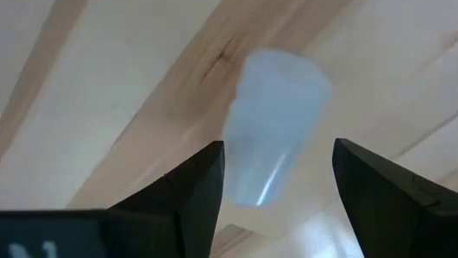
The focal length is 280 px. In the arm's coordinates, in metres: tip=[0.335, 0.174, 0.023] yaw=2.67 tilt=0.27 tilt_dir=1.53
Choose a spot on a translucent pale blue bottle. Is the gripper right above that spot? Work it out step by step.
Translucent pale blue bottle: pixel (272, 128)
Where the gripper would land: (269, 118)
Gap right in the image ≈ 0.002 m
Gap up in the image ≈ -0.006 m
Image right, in the arm's axes = (cos(yaw), sin(yaw)) = (cos(2.67), sin(2.67)) = (-0.891, 0.454)
Image up, in the arm's axes = (-sin(yaw), cos(yaw)) = (-0.454, -0.891)
Move = gap right · image right + gap up · image up = 0.002 · (-0.891, 0.454) + (-0.006) · (-0.454, -0.891) = (0.001, 0.006) m
Goal = tip + move = (0.335, 0.174) + (0.001, 0.006) = (0.336, 0.180) m
Length of the move = √(0.001² + 0.006²) = 0.006 m
Lined up (within 0.02 m)? 0.006 < 0.02, so yes
